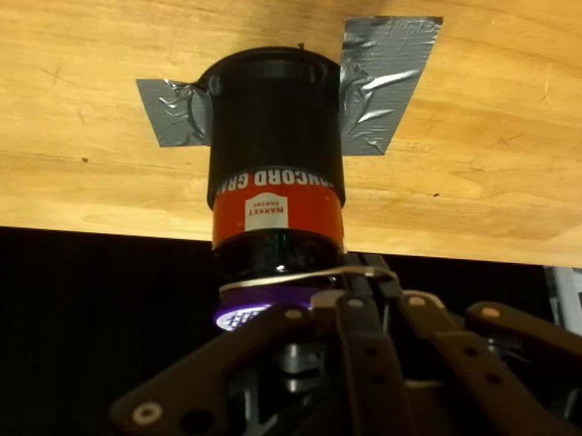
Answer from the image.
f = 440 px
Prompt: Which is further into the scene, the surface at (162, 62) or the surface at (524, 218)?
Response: The surface at (524, 218) is further away.

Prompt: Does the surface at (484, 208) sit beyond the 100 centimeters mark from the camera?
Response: No.

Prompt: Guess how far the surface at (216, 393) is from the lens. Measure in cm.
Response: Around 9.2 centimeters.

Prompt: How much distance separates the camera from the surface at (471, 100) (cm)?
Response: 28.7 centimeters.

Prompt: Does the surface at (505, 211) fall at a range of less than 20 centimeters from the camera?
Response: No.

